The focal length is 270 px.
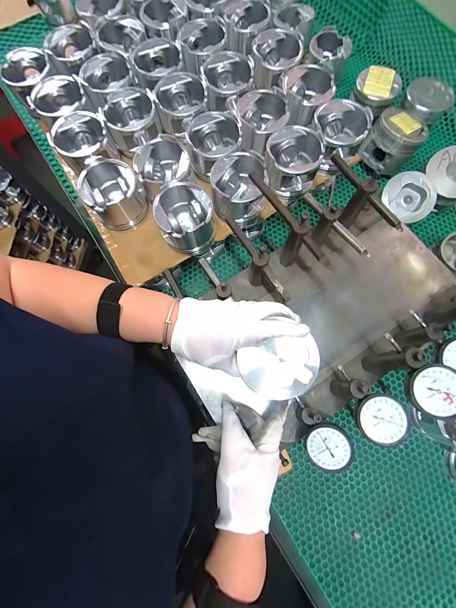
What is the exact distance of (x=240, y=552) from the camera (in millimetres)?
252

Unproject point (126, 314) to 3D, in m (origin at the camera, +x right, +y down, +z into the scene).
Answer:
(-0.117, 0.012, 0.306)

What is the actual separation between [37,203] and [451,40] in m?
1.33

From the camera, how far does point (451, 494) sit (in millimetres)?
469

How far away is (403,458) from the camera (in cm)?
48.7

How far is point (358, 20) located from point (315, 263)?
0.79 metres

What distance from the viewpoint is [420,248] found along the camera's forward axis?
436 mm

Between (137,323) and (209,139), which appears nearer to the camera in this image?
(137,323)

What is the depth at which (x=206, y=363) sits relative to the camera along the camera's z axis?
1.034 feet

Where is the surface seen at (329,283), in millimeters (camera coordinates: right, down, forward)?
(162, -33, 424)

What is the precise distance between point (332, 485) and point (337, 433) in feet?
0.75

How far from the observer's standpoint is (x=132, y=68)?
0.50m

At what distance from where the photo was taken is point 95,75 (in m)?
0.52

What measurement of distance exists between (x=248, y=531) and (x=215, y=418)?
13.2cm

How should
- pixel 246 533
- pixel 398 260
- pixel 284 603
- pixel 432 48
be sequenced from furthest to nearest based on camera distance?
pixel 432 48, pixel 284 603, pixel 398 260, pixel 246 533

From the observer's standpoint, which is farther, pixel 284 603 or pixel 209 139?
pixel 284 603

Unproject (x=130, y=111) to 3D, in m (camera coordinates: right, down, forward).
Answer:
(-0.186, -0.368, 0.507)

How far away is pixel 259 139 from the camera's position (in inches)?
18.58

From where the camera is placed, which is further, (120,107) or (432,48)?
(432,48)

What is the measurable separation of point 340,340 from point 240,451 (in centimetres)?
21.5

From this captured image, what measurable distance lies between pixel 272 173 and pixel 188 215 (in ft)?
0.56

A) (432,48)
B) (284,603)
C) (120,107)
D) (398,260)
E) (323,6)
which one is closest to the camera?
(398,260)

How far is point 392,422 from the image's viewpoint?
0.30m
